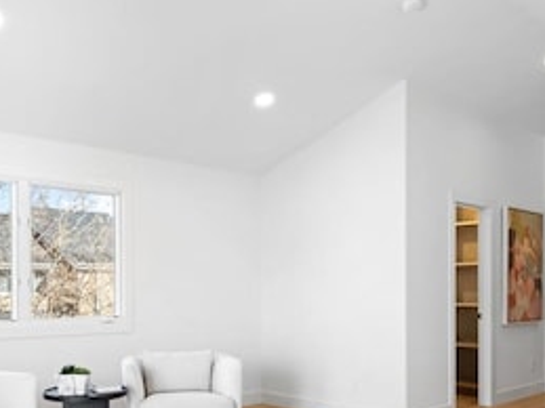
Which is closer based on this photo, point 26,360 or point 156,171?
point 26,360

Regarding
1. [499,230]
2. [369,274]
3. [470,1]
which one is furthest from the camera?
[499,230]

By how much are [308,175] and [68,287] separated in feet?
8.21

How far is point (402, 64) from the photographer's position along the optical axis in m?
5.46

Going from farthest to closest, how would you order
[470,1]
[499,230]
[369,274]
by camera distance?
[499,230] > [369,274] > [470,1]

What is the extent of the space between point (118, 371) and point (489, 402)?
3.68m

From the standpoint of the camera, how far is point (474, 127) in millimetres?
6576

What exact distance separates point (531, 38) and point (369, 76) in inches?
51.2

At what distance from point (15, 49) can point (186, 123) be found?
5.35ft

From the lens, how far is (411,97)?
18.9ft

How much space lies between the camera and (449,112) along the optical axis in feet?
20.5

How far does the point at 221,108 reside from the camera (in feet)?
18.2

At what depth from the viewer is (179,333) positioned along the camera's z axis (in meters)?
5.94

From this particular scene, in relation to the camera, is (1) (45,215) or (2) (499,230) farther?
(2) (499,230)

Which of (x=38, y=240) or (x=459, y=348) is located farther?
(x=459, y=348)

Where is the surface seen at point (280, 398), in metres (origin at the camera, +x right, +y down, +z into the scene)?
(0.08, 1.98, 6.39)

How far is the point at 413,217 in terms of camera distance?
562 centimetres

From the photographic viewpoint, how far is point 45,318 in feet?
16.9

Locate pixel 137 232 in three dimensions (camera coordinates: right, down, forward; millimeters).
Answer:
(-1197, 271, 5743)

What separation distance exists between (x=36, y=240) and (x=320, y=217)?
102 inches

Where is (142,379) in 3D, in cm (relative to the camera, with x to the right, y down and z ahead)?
(-95, 128, 457)

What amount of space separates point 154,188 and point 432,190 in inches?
98.2

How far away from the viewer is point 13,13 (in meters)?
3.98
